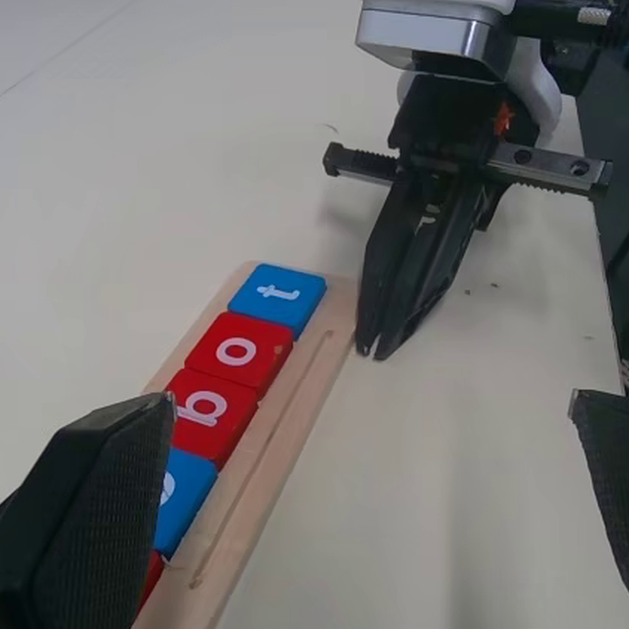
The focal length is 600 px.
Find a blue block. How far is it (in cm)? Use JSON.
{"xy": [275, 295], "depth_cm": 23.1}
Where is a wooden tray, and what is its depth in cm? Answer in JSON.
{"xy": [176, 622], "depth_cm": 15.3}
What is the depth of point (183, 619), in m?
0.15
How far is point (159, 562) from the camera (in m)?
0.16
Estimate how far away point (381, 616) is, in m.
0.16
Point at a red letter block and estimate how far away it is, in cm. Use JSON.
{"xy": [243, 348], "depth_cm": 21.0}
